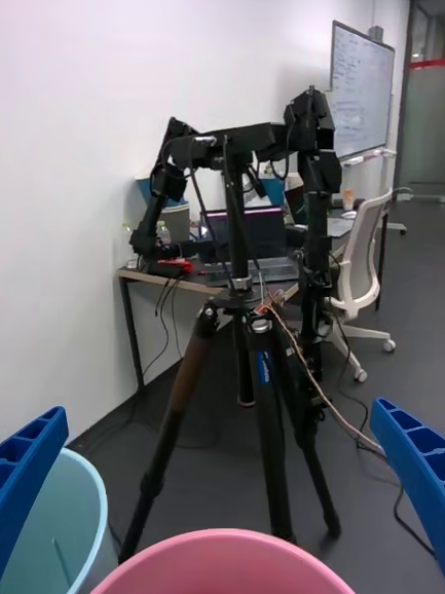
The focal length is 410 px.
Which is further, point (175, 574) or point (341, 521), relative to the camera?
point (341, 521)

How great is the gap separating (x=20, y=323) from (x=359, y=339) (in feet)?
6.118

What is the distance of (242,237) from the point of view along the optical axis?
0.677 meters

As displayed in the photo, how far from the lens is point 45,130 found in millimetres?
1420

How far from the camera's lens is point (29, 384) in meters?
1.539

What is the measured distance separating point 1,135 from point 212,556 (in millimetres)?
1445

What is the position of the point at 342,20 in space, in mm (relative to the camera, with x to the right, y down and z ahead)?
(1021, -2356, 3417)

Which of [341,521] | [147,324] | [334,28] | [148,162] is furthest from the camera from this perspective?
[334,28]

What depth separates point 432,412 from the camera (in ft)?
5.931

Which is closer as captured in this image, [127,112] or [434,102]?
[127,112]

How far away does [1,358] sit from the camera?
143.0 centimetres

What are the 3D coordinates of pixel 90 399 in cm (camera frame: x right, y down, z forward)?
(-59.5, 46.3, 180.9)

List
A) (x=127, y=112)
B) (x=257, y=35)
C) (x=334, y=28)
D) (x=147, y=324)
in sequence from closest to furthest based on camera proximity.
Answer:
(x=127, y=112) < (x=147, y=324) < (x=257, y=35) < (x=334, y=28)

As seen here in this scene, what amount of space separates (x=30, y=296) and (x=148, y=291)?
2.030 ft

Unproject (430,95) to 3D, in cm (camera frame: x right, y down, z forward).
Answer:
(281.7, -274.5, 547.2)

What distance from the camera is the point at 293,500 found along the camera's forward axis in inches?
56.55

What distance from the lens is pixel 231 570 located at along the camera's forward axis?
24.0 cm

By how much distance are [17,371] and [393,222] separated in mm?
4574

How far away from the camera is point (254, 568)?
23.6 cm

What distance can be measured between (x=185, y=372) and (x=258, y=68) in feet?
7.524

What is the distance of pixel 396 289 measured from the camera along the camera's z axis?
3091mm

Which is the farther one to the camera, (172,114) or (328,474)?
(172,114)

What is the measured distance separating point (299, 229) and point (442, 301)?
5.105ft
